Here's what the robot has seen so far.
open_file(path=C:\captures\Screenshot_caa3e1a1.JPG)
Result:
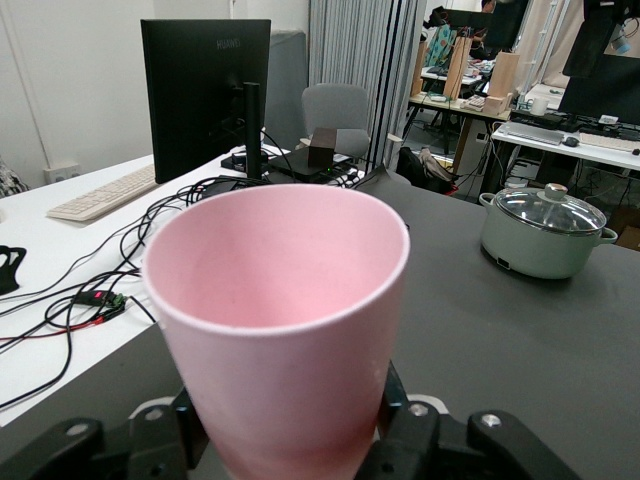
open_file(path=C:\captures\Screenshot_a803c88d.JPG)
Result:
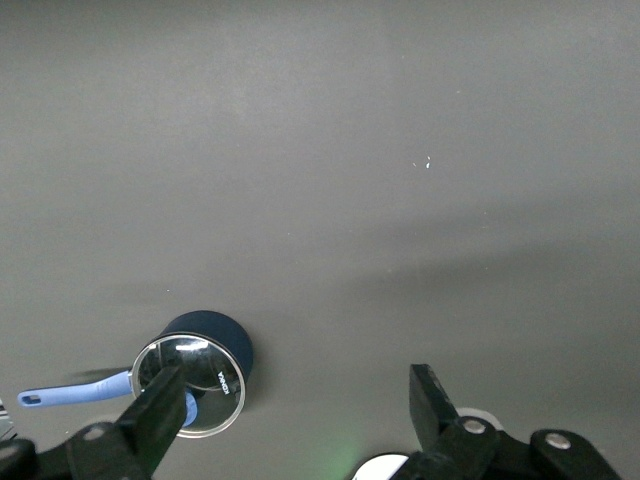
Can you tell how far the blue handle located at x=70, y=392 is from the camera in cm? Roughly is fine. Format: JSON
{"value_cm": 59}
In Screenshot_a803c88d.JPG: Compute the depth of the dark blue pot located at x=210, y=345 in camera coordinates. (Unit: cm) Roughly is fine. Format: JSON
{"value_cm": 58}
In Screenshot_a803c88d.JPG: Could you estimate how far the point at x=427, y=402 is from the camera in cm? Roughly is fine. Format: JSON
{"value_cm": 12}
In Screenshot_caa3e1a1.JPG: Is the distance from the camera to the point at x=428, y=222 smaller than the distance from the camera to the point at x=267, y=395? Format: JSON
{"value": false}
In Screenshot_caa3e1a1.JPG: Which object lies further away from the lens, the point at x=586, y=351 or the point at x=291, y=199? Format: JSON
{"value": "point at x=586, y=351"}
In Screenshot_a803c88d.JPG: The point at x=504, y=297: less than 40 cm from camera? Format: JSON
{"value": false}
